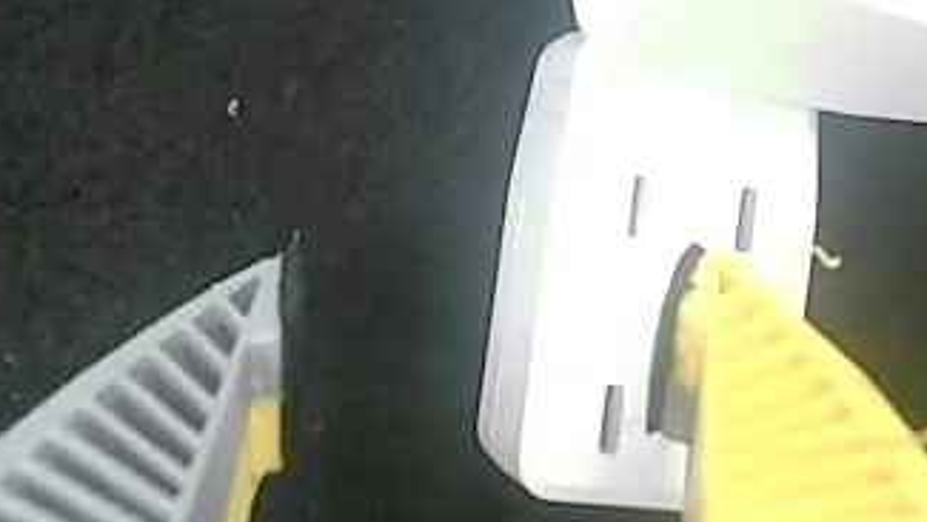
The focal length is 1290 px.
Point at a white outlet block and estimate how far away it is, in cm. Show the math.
Position in the image: (637, 169)
Edge pixels: (620, 504), (680, 86)
Size in pixels = sqrt((680 - 620)^2 + (504 - 86)^2) = 422 px
Physical size: about 4.3 cm
Depth = focal length * physical size / size in pixels = 1290 * 4.3 / 422 = 13.1 cm
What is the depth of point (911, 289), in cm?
16.0
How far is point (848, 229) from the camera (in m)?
0.158
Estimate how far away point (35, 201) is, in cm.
14.3
